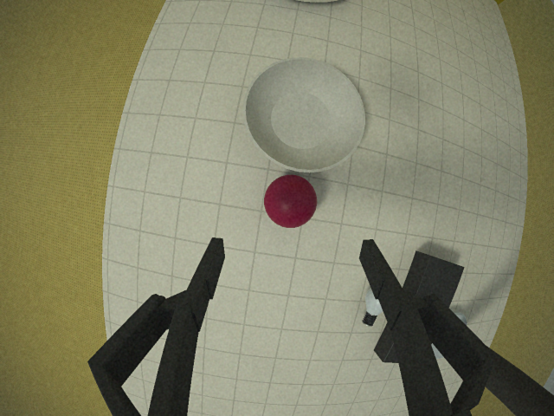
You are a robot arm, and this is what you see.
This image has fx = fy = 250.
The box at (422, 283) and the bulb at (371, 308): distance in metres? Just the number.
0.076

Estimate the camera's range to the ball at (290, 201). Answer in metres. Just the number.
0.235

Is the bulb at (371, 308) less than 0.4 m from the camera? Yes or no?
yes

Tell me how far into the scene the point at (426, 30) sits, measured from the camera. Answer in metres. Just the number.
0.297

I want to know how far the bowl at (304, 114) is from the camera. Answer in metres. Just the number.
0.285

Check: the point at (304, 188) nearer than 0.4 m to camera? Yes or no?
yes

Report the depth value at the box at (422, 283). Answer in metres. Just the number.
0.273

